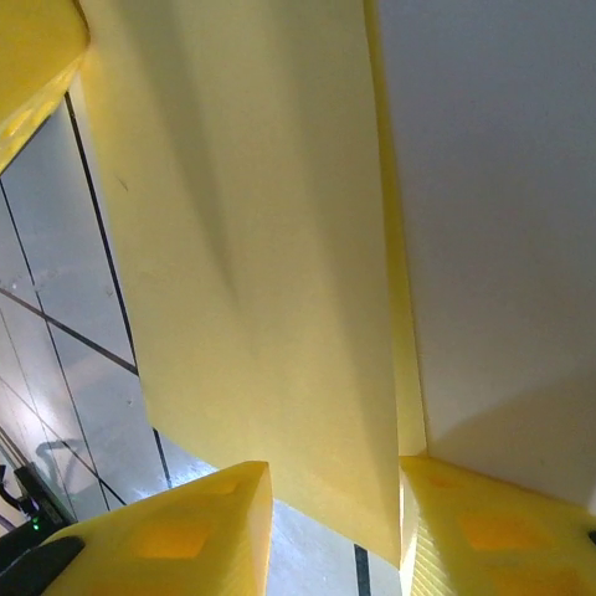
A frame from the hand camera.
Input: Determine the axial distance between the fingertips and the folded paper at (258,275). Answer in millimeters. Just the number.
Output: 28
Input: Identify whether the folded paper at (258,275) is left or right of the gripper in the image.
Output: left
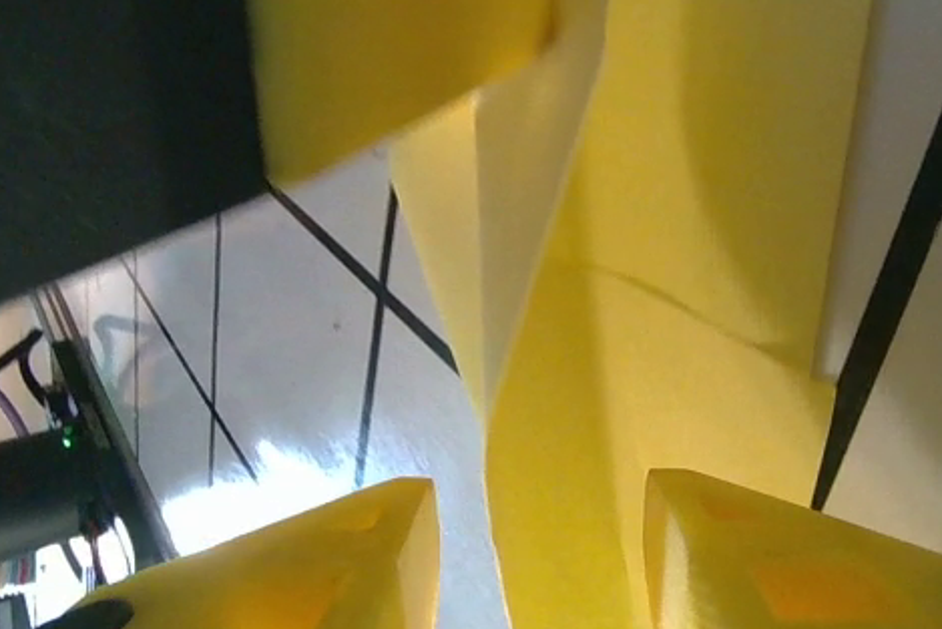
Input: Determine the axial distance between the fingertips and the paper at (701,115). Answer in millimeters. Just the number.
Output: 29
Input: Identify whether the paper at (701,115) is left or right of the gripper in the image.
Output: right
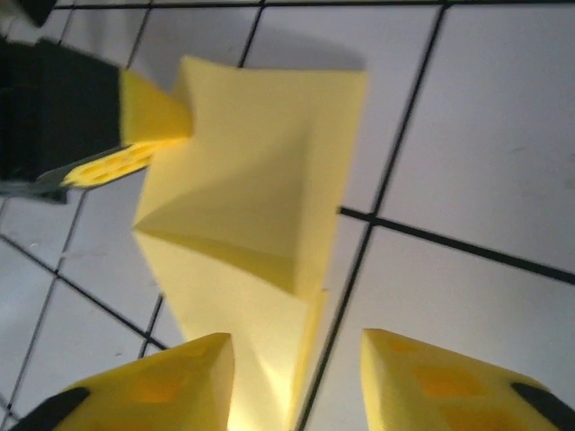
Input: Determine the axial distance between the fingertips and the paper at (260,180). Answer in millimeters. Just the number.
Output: 95
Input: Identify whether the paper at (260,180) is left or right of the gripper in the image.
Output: left
